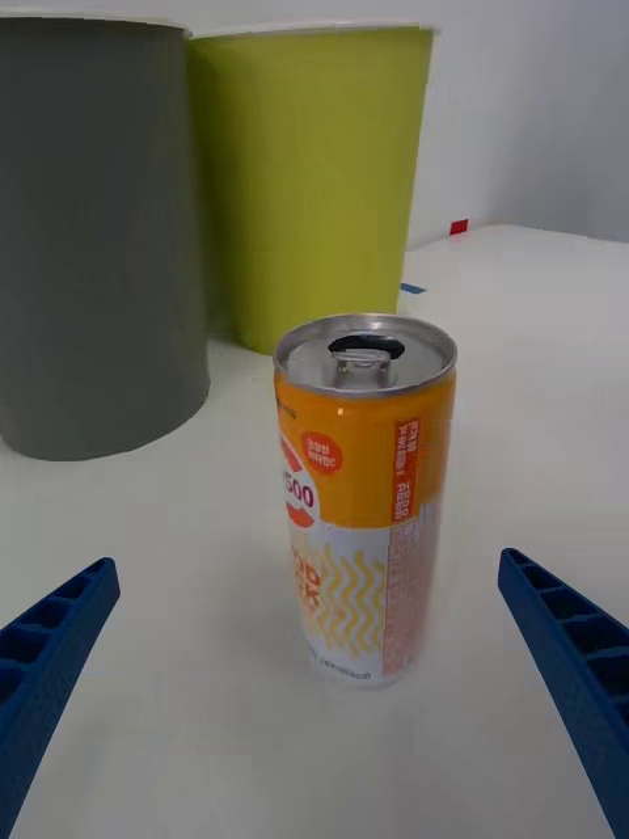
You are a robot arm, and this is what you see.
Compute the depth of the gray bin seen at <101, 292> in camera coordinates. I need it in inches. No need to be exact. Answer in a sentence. Relative to the camera, the gray bin seen at <101, 292> sits at a depth of 11 inches.
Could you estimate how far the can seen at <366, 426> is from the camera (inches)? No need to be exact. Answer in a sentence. Measured from the camera, the can seen at <366, 426> is 5 inches away.
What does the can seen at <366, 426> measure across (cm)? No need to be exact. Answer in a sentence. To fit around the can seen at <366, 426>, the fingers should spread 5 centimetres.
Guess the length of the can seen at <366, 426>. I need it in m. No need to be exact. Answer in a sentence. In real life, the can seen at <366, 426> is about 0.13 metres long.
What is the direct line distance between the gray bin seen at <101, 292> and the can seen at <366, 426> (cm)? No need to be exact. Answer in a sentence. A string stretched from the gray bin seen at <101, 292> to the can seen at <366, 426> would measure 21 centimetres.
